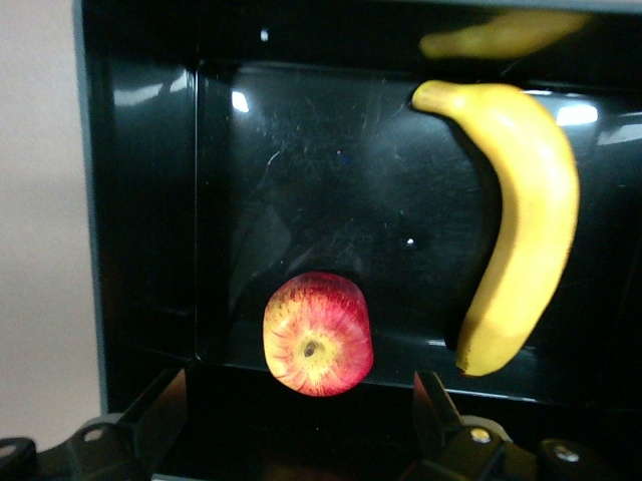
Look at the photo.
Question: Reading the image from its left edge, does the apple come later than the banana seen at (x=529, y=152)?
A: yes
B: no
Answer: B

Question: If a horizontal line swept down the image from its top edge, which would it touch first, the banana or the apple?
A: the banana
B: the apple
Answer: A

Question: Numbering them 1 and 2 from the left in this photo, which gets number 1, the apple or the banana?
A: the banana
B: the apple
Answer: B

